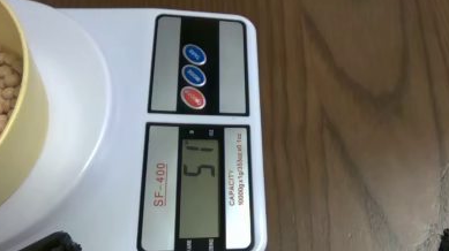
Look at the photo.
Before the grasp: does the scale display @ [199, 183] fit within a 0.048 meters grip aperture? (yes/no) yes
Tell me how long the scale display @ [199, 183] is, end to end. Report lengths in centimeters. 5.1 centimeters
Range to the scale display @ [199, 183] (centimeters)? 19.3 centimeters
